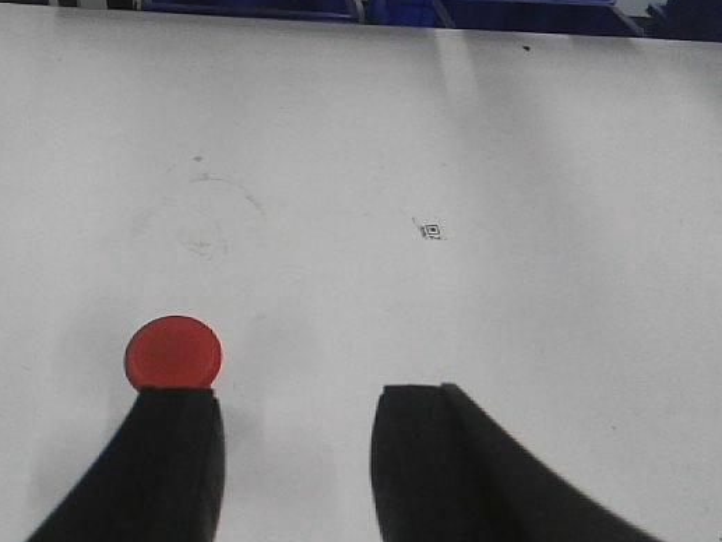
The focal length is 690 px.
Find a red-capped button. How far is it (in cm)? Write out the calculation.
Location: (175, 351)
Endpoints: (126, 352), (221, 352)
Apparent size = 221 - 126 = 95 px
Physical size ≈ 3.7 cm
Depth = focal length × physical size / apparent size = 690 × 3.7 / 95 = 26.9 cm
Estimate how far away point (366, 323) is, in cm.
38.8
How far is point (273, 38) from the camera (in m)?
0.563
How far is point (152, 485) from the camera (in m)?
0.084
